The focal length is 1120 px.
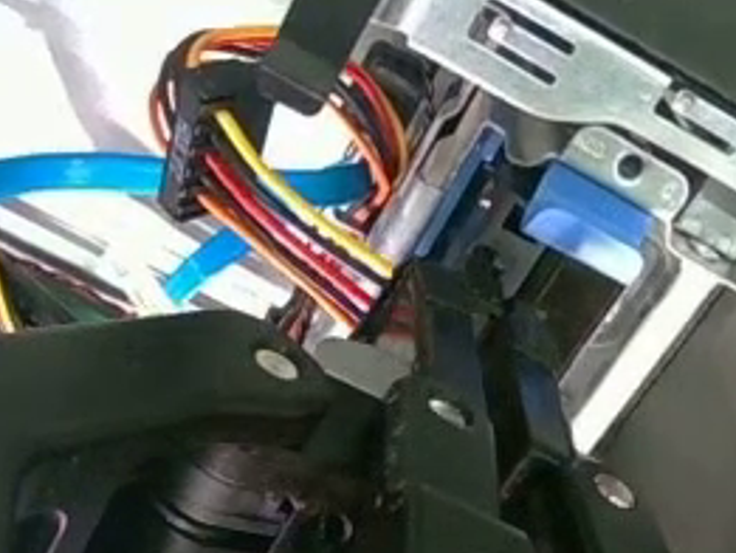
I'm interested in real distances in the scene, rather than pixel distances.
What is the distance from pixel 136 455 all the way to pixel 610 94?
0.240ft

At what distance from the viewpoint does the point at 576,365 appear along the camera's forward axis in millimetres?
168

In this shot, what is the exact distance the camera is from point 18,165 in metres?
0.20

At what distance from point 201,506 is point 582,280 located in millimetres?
73

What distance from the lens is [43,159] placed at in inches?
7.77

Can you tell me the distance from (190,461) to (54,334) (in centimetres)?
1.8

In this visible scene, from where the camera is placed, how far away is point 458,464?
0.12m

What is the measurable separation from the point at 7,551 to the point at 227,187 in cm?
9.7

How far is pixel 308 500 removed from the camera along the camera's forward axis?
11.4cm

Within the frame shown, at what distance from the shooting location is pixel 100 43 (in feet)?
1.04

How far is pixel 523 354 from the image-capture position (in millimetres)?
151

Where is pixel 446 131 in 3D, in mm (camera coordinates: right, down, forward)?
(13, -23, 186)

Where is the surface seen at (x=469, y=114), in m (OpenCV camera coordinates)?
(0.016, -0.025, 0.178)

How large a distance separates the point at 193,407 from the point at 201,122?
72 millimetres

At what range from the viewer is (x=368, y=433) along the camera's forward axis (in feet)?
0.40

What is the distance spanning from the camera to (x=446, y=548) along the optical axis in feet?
0.30

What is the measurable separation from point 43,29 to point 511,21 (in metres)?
0.21

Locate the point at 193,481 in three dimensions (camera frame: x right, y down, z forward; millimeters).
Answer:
(-17, 20, 109)
